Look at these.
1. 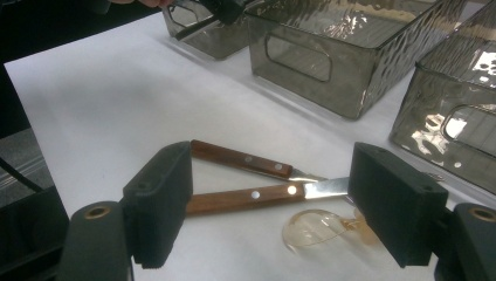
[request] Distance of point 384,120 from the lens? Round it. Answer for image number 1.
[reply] 25 cm.
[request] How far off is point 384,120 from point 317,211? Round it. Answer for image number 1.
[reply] 13 cm.
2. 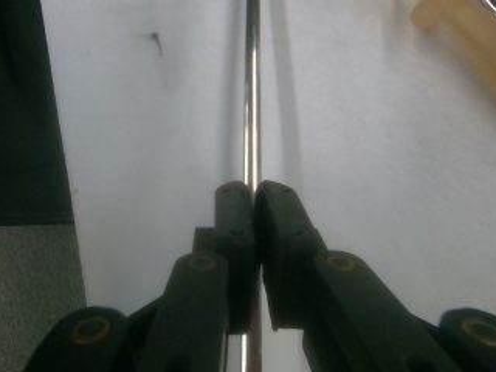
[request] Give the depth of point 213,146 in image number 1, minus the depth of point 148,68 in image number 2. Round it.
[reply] 10 cm.
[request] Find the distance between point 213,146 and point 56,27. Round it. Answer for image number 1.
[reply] 103 cm.
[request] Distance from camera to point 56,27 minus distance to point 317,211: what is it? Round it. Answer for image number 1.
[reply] 72 cm.
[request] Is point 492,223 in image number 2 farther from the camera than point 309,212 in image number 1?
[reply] No.
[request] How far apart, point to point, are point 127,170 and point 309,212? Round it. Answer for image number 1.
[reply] 17 cm.
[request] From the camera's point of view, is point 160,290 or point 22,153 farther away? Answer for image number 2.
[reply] Point 22,153.
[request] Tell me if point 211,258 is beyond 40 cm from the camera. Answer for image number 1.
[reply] No.
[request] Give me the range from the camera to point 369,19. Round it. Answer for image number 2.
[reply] 13 cm.
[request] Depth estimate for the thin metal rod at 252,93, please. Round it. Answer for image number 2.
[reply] 13 cm.
